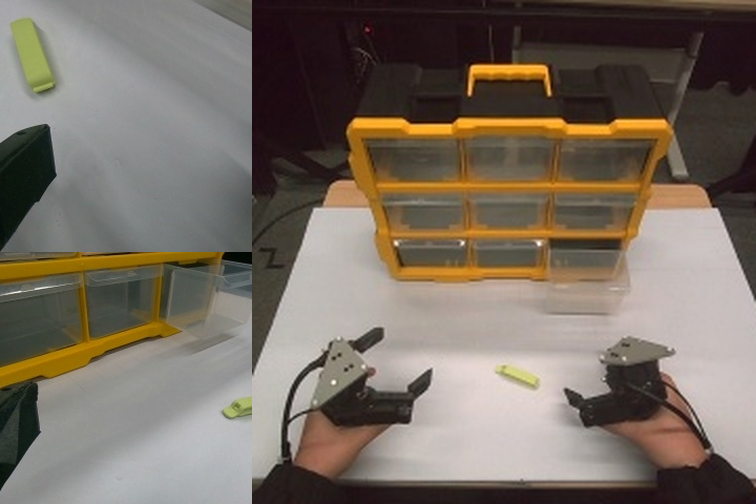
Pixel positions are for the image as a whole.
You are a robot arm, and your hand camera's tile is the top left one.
Estimate how far from the lens the lime-green clip located at x=33, y=54 is. No need to be exact. Use a full sentence.
The lime-green clip located at x=33, y=54 is at a depth of 13cm.
